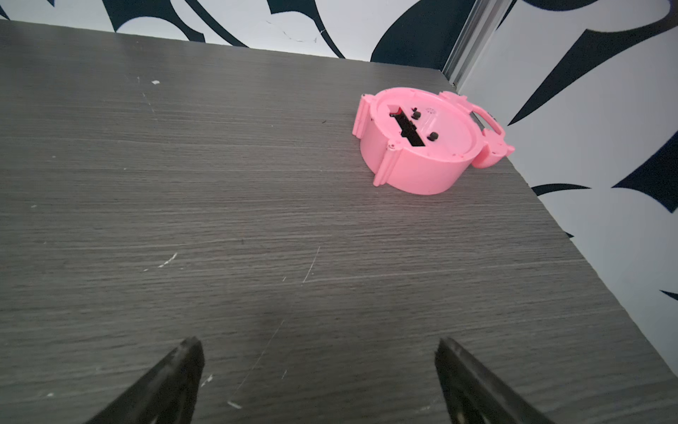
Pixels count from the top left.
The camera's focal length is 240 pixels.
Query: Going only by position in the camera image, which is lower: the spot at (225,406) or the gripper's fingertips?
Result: In the camera image, the spot at (225,406) appears lower than the gripper's fingertips.
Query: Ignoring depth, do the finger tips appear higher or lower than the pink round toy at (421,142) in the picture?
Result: In the picture, the finger tips appear lower than the pink round toy at (421,142).
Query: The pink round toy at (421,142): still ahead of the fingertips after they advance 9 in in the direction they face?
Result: no
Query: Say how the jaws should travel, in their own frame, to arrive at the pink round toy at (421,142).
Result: Move 0.072 m right, 0.047 m up and 0.148 m forward.
